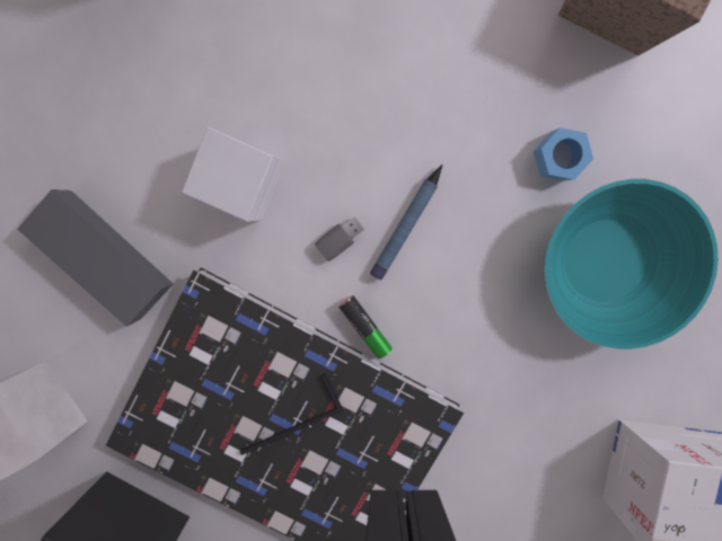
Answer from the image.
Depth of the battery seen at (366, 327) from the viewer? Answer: 34.3 cm
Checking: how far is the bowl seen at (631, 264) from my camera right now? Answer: 34.5 cm
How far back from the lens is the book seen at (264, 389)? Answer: 34.8 cm
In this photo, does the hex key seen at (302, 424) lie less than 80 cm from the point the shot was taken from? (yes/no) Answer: yes
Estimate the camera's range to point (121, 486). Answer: 36.8 cm
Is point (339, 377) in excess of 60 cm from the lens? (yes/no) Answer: no
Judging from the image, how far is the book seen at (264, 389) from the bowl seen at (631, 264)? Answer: 28.6 cm
